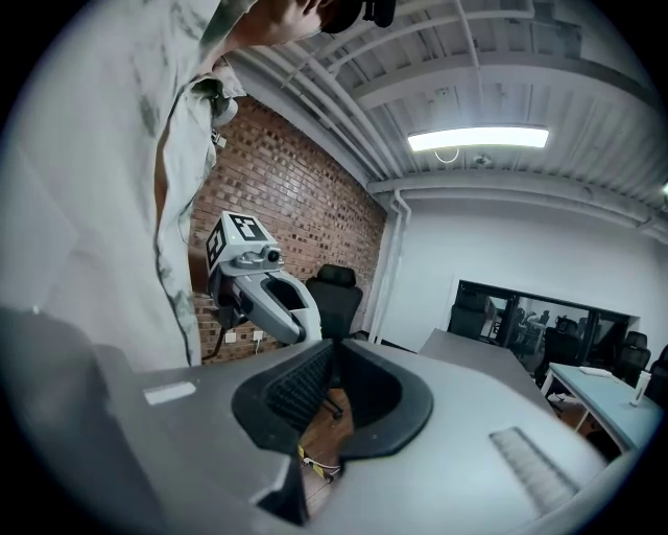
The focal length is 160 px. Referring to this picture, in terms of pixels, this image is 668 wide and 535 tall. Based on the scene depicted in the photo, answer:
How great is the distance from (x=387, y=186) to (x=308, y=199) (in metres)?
1.11

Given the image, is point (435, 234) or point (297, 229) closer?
point (297, 229)

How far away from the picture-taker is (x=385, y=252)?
2536 millimetres

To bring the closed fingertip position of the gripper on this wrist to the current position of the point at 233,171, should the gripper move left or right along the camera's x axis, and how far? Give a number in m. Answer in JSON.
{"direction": "left", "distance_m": 0.695}

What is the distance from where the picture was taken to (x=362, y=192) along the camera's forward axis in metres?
2.00

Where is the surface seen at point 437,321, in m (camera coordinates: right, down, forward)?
(1.404, 0.755, 1.856)

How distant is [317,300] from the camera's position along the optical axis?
1.26m

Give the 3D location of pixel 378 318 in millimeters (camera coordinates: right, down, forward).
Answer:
(637, 761, 2183)

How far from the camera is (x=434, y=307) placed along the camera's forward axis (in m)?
1.91

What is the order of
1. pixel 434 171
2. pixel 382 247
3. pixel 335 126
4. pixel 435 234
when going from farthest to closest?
pixel 382 247, pixel 435 234, pixel 434 171, pixel 335 126

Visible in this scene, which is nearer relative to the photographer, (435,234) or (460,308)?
(460,308)

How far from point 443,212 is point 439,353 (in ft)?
6.67

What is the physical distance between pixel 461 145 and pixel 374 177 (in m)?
1.30

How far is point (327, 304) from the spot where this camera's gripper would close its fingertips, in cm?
117.0

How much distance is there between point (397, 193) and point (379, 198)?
0.38 meters

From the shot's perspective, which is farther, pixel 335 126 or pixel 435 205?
pixel 435 205

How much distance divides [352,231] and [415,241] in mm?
1036

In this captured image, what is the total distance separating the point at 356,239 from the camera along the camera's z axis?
2058 mm

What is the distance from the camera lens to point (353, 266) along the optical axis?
6.907 ft

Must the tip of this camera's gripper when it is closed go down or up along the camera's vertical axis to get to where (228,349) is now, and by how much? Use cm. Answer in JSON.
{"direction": "down", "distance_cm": 62.5}

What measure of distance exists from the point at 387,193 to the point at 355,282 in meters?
1.50

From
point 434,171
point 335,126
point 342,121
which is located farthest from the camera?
point 434,171

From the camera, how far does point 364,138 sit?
1313 mm

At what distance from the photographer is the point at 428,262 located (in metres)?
2.06

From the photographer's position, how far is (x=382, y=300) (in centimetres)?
219.0

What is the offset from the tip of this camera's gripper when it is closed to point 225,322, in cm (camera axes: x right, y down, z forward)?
(-14.0, 2.4, 7.6)

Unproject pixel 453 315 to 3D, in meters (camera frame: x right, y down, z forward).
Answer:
(1.493, 0.618, 1.658)
